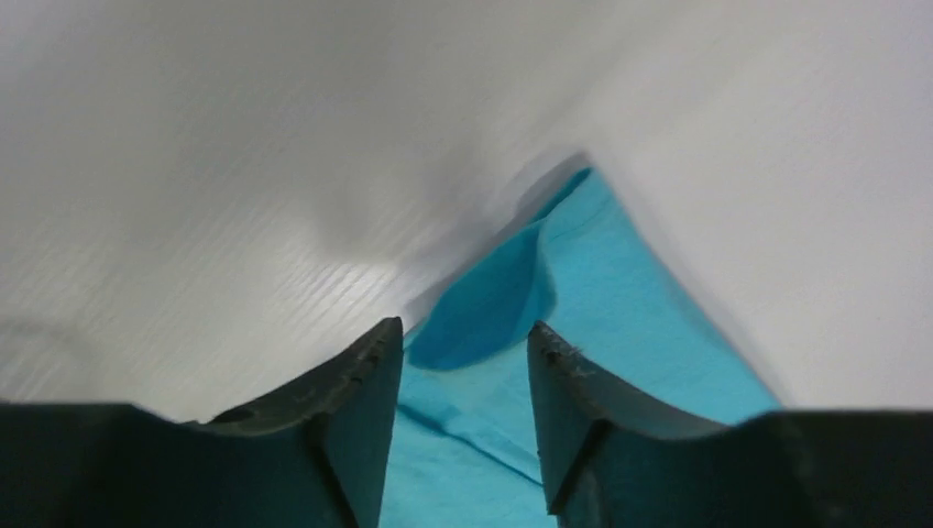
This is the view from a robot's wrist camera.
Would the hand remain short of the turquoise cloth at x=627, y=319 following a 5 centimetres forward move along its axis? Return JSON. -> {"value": false}
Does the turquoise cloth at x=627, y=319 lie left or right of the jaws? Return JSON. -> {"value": "right"}
